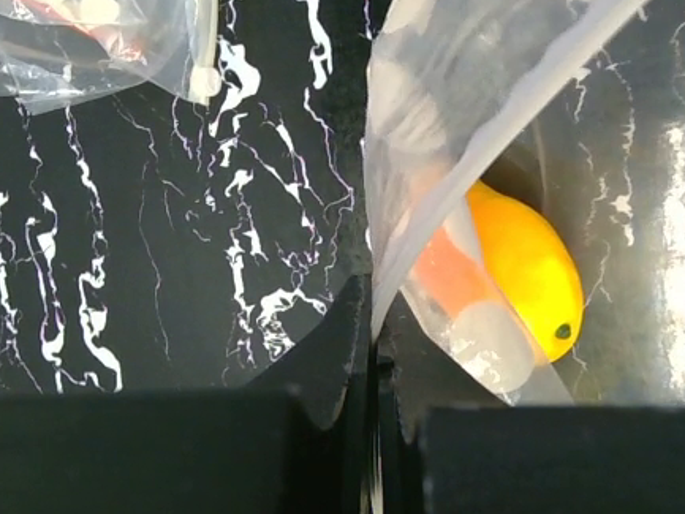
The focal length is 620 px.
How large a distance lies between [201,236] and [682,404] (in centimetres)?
29.3

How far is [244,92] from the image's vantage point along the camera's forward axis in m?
0.362

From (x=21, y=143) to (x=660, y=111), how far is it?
39.7 centimetres

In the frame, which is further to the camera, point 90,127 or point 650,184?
point 90,127

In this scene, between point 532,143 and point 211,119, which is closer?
point 532,143

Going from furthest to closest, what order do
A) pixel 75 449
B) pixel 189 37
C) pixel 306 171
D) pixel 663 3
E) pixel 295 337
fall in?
pixel 295 337
pixel 306 171
pixel 189 37
pixel 663 3
pixel 75 449

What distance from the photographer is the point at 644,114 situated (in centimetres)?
29.2

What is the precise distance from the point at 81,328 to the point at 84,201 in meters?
0.090

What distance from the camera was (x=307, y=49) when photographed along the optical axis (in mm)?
343

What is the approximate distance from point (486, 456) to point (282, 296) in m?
0.353

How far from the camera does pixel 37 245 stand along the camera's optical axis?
44.0cm

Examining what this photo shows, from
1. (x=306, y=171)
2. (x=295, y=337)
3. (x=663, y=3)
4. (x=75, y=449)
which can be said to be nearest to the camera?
(x=75, y=449)

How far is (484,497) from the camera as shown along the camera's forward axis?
32 millimetres

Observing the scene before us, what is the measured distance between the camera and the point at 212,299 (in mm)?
401

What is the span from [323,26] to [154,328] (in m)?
0.226

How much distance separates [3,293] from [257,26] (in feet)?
0.897

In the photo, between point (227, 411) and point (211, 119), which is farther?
point (211, 119)

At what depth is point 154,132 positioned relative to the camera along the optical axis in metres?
0.389

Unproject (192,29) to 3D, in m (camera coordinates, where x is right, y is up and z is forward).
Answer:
(-0.081, 0.123, 0.332)

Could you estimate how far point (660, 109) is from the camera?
0.289m

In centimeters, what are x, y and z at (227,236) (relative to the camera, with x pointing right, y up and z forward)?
(-7.1, 1.3, 38.8)

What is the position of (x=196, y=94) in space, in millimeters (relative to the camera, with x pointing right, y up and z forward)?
(-80, 90, 340)

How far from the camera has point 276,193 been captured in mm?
369
